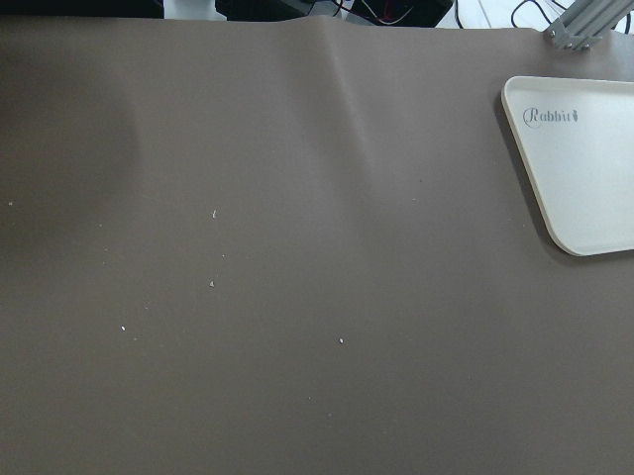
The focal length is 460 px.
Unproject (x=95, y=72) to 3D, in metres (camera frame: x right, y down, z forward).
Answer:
(-0.190, -0.144, 0.393)

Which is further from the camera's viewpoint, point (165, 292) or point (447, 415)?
point (447, 415)

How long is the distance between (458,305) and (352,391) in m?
0.130

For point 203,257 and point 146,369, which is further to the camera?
point 203,257

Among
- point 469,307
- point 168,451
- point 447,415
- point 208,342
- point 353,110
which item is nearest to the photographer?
point 168,451

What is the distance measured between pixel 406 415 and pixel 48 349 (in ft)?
0.887

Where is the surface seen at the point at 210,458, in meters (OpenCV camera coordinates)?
(-0.074, 0.152, 0.319)

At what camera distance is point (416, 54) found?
516 mm

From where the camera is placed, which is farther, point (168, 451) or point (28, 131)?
point (28, 131)

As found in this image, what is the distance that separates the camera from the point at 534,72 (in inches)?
22.31

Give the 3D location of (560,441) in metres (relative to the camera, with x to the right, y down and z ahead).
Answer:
(0.214, 0.178, 0.404)

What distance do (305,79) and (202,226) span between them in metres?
0.189

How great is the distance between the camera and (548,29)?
1.955 ft

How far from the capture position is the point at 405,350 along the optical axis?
0.390 metres

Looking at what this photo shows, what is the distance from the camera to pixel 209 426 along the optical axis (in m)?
0.326

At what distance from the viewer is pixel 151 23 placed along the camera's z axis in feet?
1.403

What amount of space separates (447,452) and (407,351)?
8.4cm

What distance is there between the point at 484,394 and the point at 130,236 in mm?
323

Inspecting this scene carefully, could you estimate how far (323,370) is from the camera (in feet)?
1.195

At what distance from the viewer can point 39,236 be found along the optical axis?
1.102 feet

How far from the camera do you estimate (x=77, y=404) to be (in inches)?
12.10

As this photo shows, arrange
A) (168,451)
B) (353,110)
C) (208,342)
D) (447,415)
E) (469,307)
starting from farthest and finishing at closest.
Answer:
(353,110) → (469,307) → (447,415) → (208,342) → (168,451)

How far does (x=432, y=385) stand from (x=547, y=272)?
0.590ft
